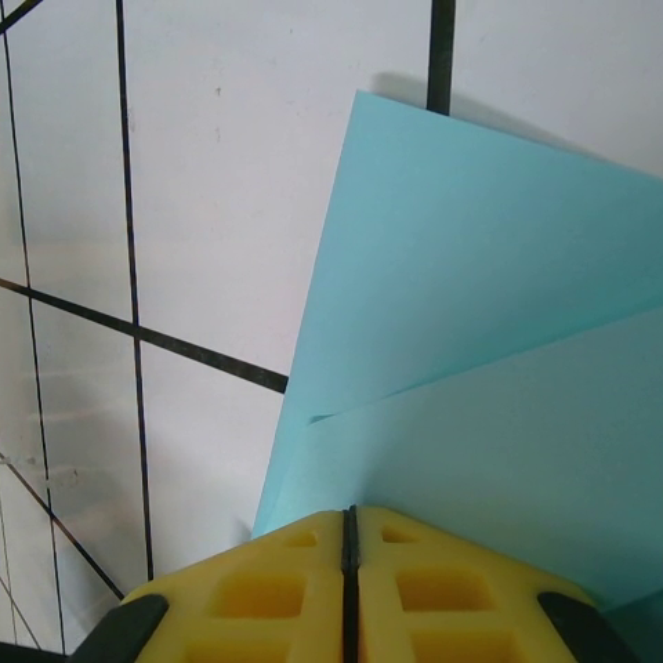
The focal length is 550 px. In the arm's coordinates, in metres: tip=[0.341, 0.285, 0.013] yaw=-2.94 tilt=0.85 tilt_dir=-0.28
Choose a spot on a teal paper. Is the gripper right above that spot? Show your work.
Teal paper: at (609, 456)
Spot straight below the gripper: (370, 530)
Error right in the image ≈ 0.040 m
Error up in the image ≈ 0.023 m
Image right, in the arm's axes = (cos(yaw), sin(yaw)) = (cos(-2.94), sin(-2.94)) = (-0.980, -0.200)
Image up, in the arm's axes = (-sin(yaw), cos(yaw)) = (0.200, -0.980)
Move = error right × image right + error up × image up = 0.040 × (-0.980, -0.200) + 0.023 × (0.200, -0.980) = (-0.035, -0.031) m
New position = tip + move = (0.341, 0.285) + (-0.035, -0.031) = (0.306, 0.254) m
Length of the move = √((-0.035)² + (-0.031)²) = 0.047 m
Lined up (within 0.02 m)? 0.047 ≥ 0.02, so no
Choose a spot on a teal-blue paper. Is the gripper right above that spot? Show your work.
Teal-blue paper: at (477, 245)
Spot straight below the gripper: (370, 530)
Error right in the image ≈ 0.022 m
Error up in the image ≈ 0.049 m
Image right, in the arm's axes = (cos(yaw), sin(yaw)) = (cos(-2.94), sin(-2.94)) = (-0.980, -0.200)
Image up, in the arm's axes = (-sin(yaw), cos(yaw)) = (0.200, -0.980)
Move = error right × image right + error up × image up = 0.022 × (-0.980, -0.200) + 0.049 × (0.200, -0.980) = (-0.012, -0.052) m
New position = tip + move = (0.341, 0.285) + (-0.012, -0.052) = (0.329, 0.233) m
Length of the move = √((-0.012)² + (-0.052)²) = 0.053 m
Lined up (within 0.02 m)? 0.053 ≥ 0.02, so no
